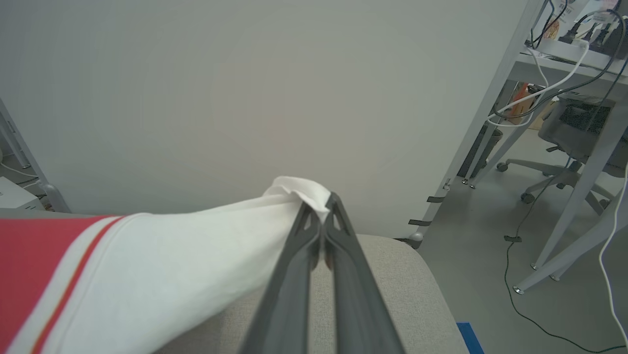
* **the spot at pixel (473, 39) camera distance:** 15.8 in.
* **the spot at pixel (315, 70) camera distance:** 17.8 in.
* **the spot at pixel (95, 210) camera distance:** 28.8 in.
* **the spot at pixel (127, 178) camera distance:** 25.4 in.
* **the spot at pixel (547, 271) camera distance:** 32.6 in.
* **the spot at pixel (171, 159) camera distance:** 23.5 in.
